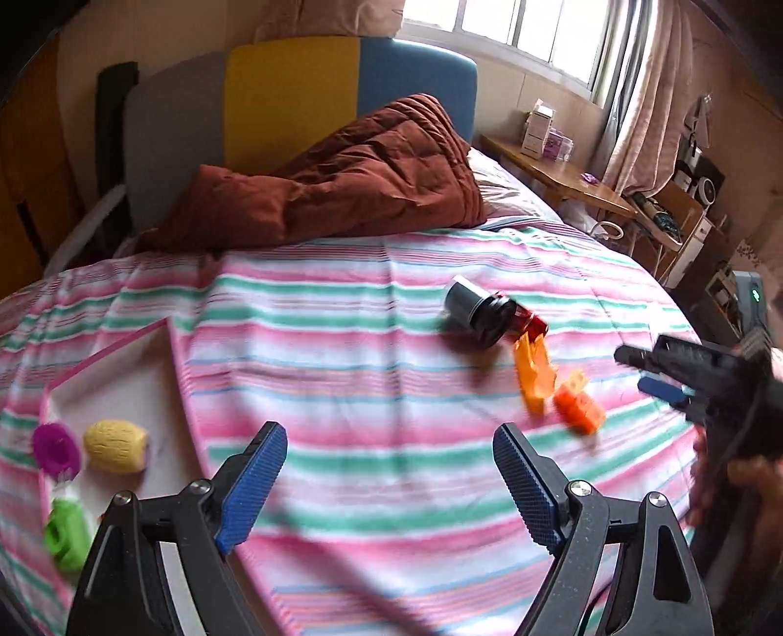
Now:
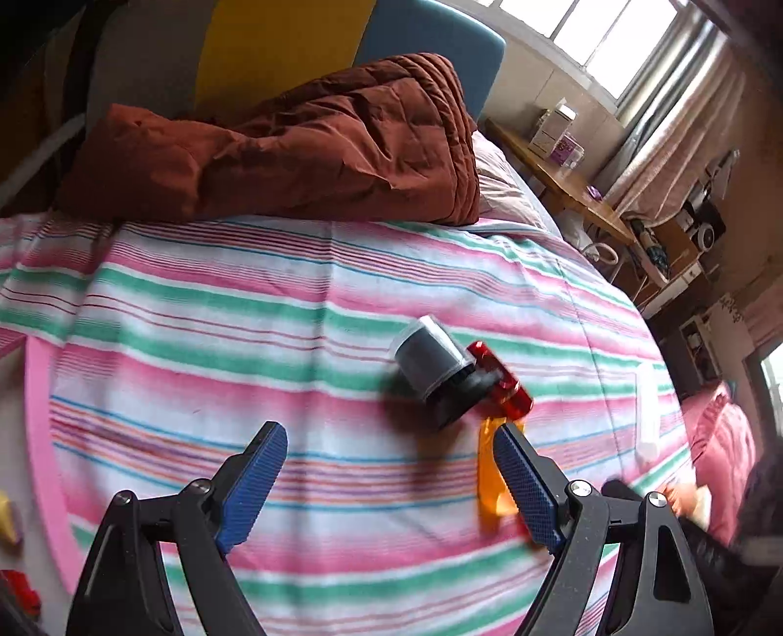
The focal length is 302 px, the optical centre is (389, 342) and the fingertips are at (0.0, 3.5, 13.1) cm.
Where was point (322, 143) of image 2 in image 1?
[365, 182]
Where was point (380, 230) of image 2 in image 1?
[416, 236]
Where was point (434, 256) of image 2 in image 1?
[458, 248]
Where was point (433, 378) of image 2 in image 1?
[470, 309]
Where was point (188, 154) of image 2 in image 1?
[271, 198]
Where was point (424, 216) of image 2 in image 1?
[445, 223]
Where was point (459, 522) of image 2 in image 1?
[512, 409]
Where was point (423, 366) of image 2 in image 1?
[463, 305]
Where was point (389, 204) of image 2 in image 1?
[418, 218]
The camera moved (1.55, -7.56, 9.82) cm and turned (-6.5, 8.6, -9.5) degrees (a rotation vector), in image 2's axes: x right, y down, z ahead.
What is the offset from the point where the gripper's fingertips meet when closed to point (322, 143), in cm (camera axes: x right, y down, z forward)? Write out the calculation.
Same point in image 1: (365, 182)
Lens distortion: too large to triangulate
Estimated depth ≈ 21.8 cm
Right of the camera ≈ -5.8 cm
Down from the camera ≈ -17.5 cm
Offset = (right, down, depth) − fingertips = (-5.8, -17.5, 21.8) − (0.0, 3.5, 13.1) = (-5.8, -21.0, 8.7) cm
Between the fingers? no
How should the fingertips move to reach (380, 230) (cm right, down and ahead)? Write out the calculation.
Same point in image 1: (416, 236)
Lens distortion: small
Without the rotation = (416, 236) rotated by (6.5, -8.6, 9.5) degrees = (392, 199)
Shift in y = 199 − 230 = -31 px
Pixels from centre = 199 − 342 = -143 px
Depth = (focal length × move down − pixels from centre × move ahead) ÷ shift = (302 × (-7.56) − (-143) × 9.82) ÷ (-31) = (-2283.12 − (-1404.26)) ÷ (-31) = -878.86 ÷ (-31) = 28.4 cm
Right of the camera ≈ -0.9 cm
Down from the camera ≈ -11.1 cm
Offset = (right, down, depth) − fingertips = (-0.9, -11.1, 28.4) − (0.0, 3.5, 13.1) = (-0.9, -14.6, 15.3) cm
Between the fingers? no
